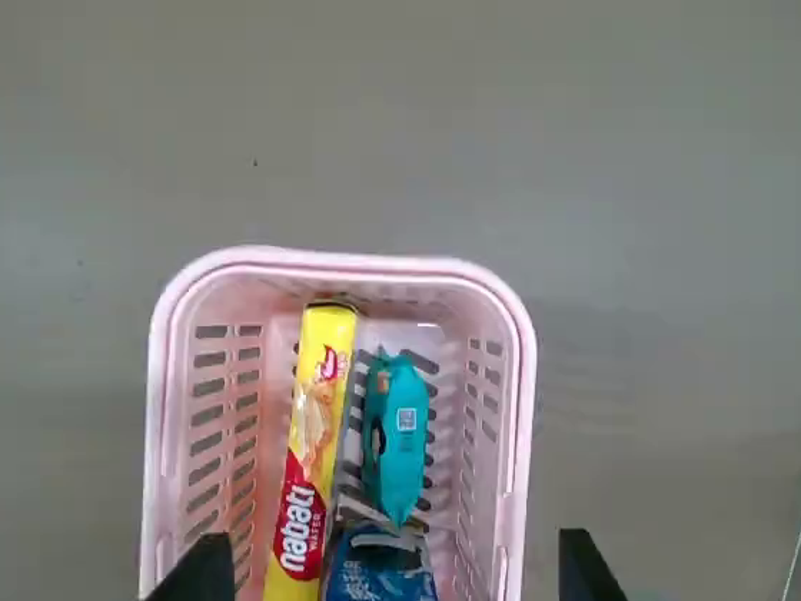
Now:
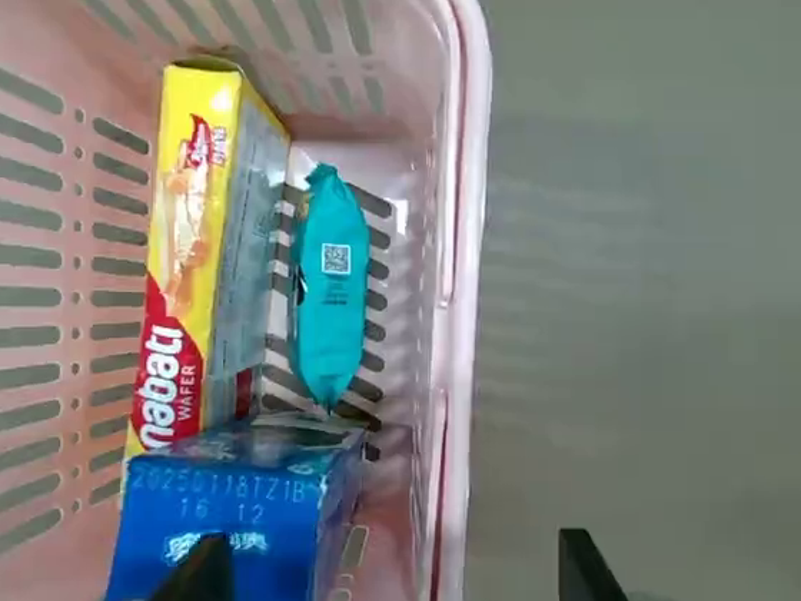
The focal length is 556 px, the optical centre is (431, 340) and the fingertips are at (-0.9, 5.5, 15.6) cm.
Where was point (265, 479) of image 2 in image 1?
out of view
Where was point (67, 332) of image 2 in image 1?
[222, 483]
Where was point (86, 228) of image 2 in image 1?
[233, 405]
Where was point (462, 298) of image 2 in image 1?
[519, 493]
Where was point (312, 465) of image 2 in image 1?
out of view
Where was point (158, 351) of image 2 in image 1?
[296, 504]
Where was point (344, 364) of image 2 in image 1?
[411, 494]
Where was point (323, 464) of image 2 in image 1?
[431, 597]
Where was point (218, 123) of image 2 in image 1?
[341, 349]
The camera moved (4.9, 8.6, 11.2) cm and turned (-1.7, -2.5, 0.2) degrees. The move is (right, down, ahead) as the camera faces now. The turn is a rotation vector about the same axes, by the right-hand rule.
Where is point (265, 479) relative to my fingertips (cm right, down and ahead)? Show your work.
Match in image 1: out of view, so can't triangulate
Estimated depth: about 16.1 cm
Right of the camera = (x - centre x) * depth / focal length = (265 - 431) * 16.1 / 556 = -4.8 cm
Down from the camera = (y - centre y) * depth / focal length = (479 - 340) * 16.1 / 556 = 4.0 cm
From the fingertips = (right, down, depth) - fingertips = (-4.8, 4.0, 16.1) - (-0.9, 5.5, 15.6) = (-3.9, -1.5, 0.5) cm
Between the fingers? maybe
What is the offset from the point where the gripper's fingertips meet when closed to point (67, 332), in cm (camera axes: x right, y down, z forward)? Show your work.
Match in image 1: (222, 483)
Lens distortion: small
Corrected for the turn = (222, 483) rotated by (1.7, 2.5, -0.2) degrees = (251, 464)
Disparity in x = 251 - 67 = 184 px
Pixels from centre = 251 - 431 = -180 px
Depth = (focal length * move right - pixels from centre * move ahead) / disparity = (556 * 4.9 - (-180) * 11.2) / 184 = (2724.4 - (-2016)) / 184 = 4740.4 / 184 = 25.8 cm
Right of the camera: about -17.1 cm
Down from the camera: about -0.4 cm
From the fingertips = (right, down, depth) - fingertips = (-17.1, -0.4, 25.8) - (-0.9, 5.5, 15.6) = (-16.2, -5.9, 10.2) cm
Between the fingers? no
